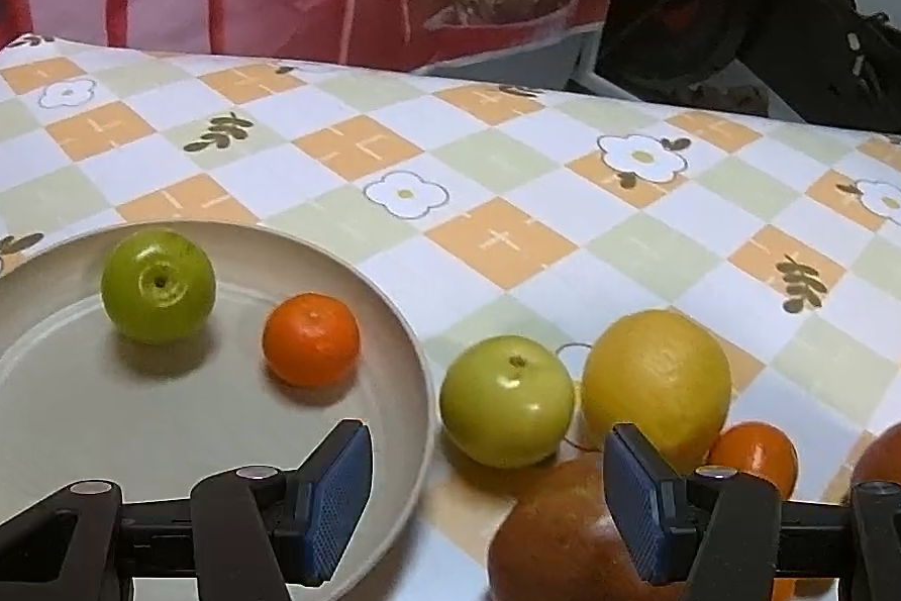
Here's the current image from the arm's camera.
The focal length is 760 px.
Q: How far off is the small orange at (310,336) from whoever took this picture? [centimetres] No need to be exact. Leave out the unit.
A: 27
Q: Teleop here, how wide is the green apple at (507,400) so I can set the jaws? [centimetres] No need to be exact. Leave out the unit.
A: 5
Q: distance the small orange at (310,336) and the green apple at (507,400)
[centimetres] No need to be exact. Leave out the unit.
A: 8
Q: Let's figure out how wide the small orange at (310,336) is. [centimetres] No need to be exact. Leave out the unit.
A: 4
